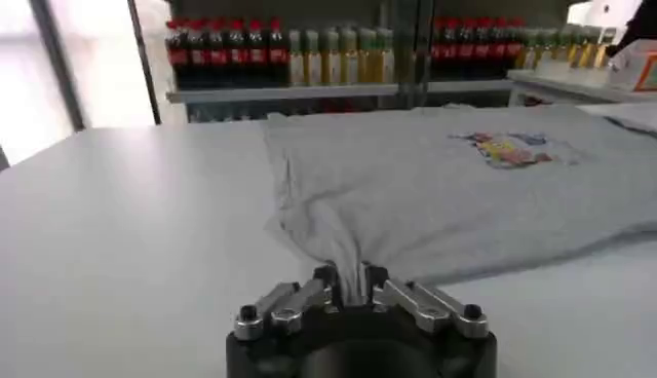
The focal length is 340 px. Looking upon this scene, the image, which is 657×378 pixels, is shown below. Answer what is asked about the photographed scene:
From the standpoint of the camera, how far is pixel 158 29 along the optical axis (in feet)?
4.828

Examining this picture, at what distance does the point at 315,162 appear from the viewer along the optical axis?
0.409 m

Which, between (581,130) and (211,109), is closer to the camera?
(581,130)

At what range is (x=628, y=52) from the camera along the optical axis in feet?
2.906

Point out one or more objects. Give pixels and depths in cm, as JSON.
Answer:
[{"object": "shirt", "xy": [462, 185], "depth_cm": 35.6}]

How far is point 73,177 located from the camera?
0.380m

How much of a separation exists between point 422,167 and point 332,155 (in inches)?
4.43

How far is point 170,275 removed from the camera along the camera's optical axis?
0.229 metres

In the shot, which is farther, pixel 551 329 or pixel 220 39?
pixel 220 39

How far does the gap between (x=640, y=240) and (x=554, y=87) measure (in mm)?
980

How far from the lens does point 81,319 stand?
0.195 meters

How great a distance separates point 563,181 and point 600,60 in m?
1.530

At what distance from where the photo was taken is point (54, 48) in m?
1.683

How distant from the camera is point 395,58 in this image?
135.7cm

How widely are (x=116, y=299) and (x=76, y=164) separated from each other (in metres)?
0.291

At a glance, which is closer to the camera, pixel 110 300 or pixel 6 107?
pixel 110 300

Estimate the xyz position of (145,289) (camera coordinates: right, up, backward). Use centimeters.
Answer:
(-11.9, -6.2, -21.8)

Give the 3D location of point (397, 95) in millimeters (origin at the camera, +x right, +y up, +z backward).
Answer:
(280, 404, -1392)
